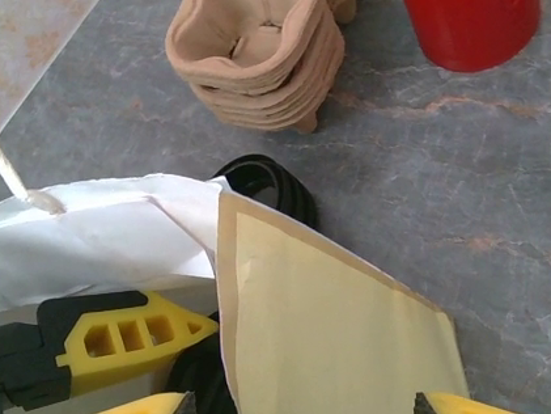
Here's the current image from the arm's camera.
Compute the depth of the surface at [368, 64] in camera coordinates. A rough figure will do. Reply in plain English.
Looks like 43cm.
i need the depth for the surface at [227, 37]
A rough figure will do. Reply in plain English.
Approximately 40cm.
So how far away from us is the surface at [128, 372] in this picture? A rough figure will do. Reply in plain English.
I'd estimate 18cm.
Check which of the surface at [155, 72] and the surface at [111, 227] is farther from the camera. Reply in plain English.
the surface at [155, 72]
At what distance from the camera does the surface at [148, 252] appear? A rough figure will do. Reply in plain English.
It's roughly 18cm from the lens.
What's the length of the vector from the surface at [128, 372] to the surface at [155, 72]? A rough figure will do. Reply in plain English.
Close to 43cm.
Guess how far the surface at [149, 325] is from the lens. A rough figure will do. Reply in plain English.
Depth: 19cm.
